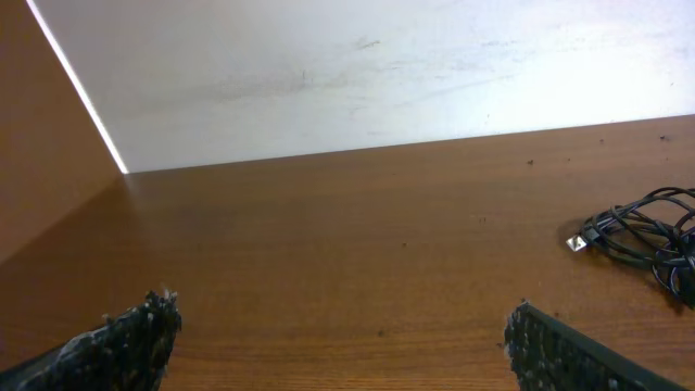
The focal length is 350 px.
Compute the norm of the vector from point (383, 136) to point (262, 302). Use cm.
Around 37.9 centimetres, point to point.
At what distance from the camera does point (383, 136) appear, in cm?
Point (383, 136) sits about 62.1 centimetres away.
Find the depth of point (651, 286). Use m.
Approximately 0.287 metres.
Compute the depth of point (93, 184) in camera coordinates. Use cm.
It's 63.8 centimetres away.
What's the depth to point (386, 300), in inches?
About 12.5 inches from the camera.
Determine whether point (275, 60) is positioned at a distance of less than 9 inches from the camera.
No.
